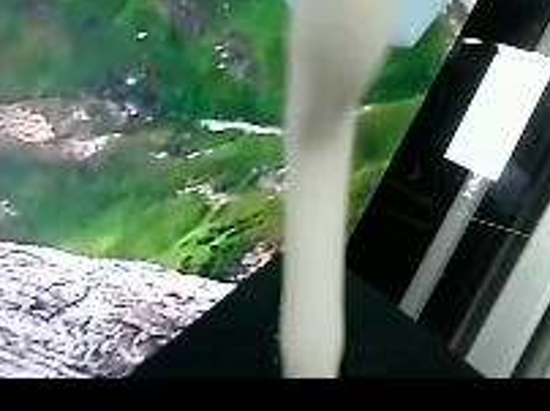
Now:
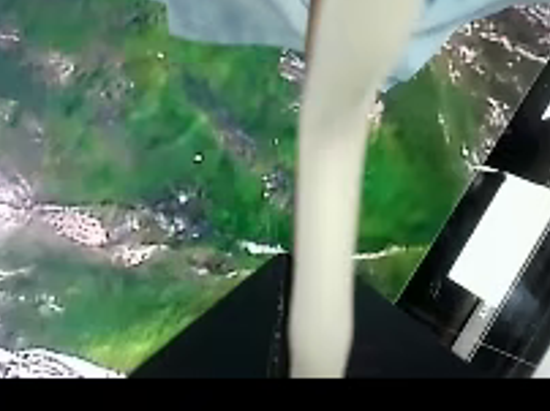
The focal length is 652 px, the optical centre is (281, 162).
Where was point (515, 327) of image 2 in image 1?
[502, 215]
